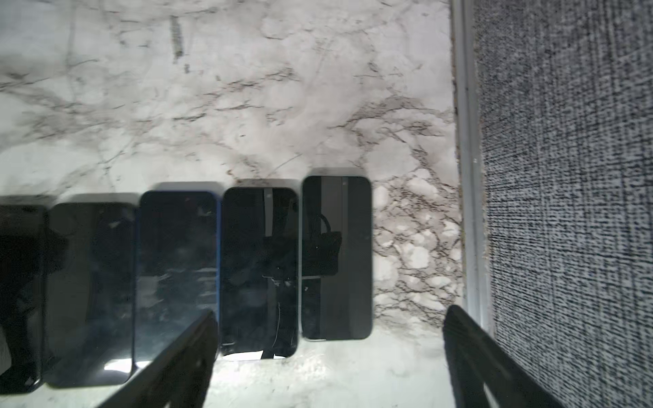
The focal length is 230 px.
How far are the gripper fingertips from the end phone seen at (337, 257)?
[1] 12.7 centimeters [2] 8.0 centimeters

1

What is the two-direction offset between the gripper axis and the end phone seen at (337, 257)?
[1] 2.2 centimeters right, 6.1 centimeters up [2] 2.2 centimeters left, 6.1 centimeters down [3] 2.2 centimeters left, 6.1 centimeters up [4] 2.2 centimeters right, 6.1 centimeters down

4

